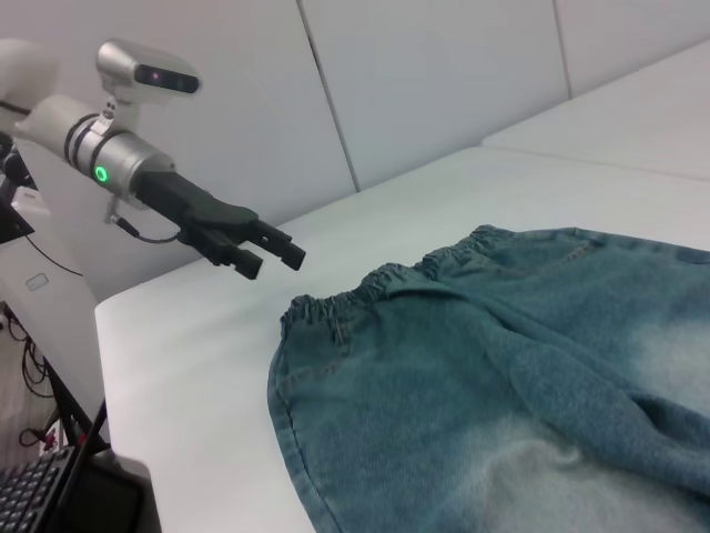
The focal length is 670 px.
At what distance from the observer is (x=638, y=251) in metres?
0.556

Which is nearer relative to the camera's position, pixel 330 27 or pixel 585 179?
pixel 585 179

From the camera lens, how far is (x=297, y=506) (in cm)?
41.0

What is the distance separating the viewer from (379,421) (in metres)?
0.453

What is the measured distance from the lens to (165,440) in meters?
0.529

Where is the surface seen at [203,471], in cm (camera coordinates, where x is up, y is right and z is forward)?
(-14.3, -11.2, 47.5)

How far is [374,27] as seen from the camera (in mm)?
932

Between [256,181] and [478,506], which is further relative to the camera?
[256,181]

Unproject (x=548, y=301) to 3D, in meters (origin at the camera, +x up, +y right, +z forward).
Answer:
(-0.026, 0.145, 0.526)

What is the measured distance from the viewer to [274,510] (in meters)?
0.413

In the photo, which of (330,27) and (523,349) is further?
(330,27)

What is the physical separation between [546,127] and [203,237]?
607 millimetres

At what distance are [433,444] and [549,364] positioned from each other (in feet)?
0.286

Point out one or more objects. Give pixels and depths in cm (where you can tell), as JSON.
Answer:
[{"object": "keyboard", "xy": [28, 500]}, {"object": "waist", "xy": [377, 287], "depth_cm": 62.6}]

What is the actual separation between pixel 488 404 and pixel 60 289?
1.487 metres

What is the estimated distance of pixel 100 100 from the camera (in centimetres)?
83.3

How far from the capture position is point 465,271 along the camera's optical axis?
0.613 m

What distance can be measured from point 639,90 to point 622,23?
14.0cm
